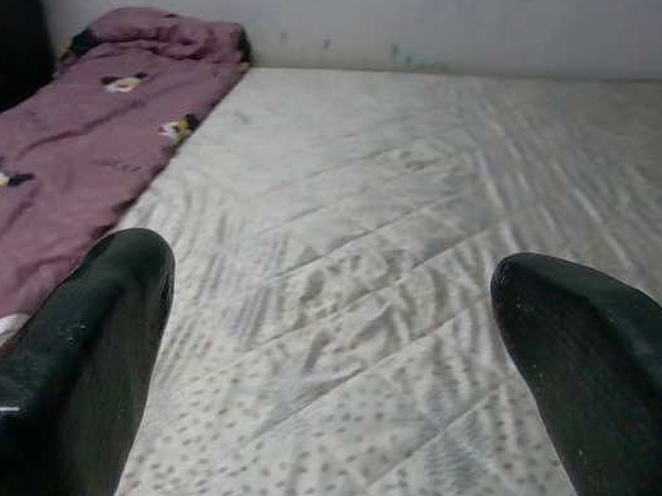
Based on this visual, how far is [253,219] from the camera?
2.574ft

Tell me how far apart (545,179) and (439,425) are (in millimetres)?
565

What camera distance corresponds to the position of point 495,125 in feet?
3.613

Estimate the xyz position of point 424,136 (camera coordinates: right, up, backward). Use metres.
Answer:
(0.185, 0.222, -1.041)

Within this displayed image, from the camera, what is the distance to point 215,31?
1293mm

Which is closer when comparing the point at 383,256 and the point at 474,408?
the point at 474,408

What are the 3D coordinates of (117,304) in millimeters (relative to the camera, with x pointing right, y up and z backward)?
(-30, -8, -72)

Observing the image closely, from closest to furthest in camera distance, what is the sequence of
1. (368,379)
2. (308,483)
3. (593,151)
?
(308,483) < (368,379) < (593,151)

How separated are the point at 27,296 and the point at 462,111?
3.073ft

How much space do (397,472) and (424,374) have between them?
0.382 ft

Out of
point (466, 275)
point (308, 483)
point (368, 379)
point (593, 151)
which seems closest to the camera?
point (308, 483)

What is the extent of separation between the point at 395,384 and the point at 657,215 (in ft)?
1.839

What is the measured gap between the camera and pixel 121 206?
2.609 ft

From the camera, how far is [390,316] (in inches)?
24.47

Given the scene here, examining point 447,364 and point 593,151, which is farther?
point 593,151

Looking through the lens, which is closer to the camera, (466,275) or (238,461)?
(238,461)

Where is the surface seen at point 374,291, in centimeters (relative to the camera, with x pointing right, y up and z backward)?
(5.4, -5.5, -65.5)

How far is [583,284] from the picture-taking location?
0.263 feet

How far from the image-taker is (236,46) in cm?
129.6

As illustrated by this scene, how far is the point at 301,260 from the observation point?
27.80 inches

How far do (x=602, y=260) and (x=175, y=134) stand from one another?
2.482 ft

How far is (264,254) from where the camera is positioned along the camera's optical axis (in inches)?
28.05

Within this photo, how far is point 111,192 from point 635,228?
0.810 metres
